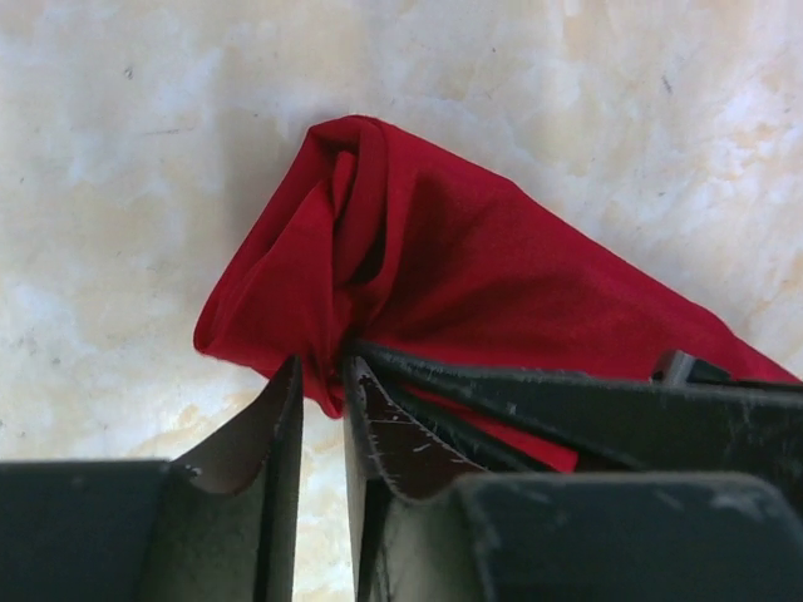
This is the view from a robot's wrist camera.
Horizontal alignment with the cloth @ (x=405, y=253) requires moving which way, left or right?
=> Right.
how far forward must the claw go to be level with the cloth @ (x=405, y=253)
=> 3.7 cm.
